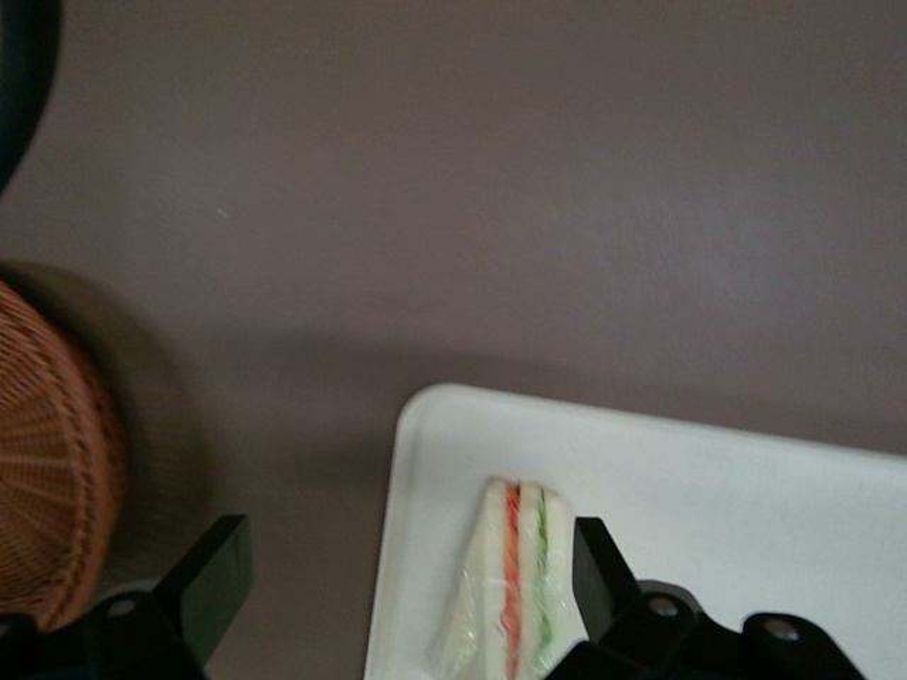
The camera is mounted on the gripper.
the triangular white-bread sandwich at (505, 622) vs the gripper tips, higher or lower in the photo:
lower
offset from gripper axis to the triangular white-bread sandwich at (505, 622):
right 4.3 cm, down 15.0 cm
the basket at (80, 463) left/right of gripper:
left
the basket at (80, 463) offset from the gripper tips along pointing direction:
15.4 cm
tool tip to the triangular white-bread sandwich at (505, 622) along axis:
15.9 cm
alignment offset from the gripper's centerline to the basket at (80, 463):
left 20.9 cm, down 4.2 cm
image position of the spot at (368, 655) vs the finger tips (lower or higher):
lower
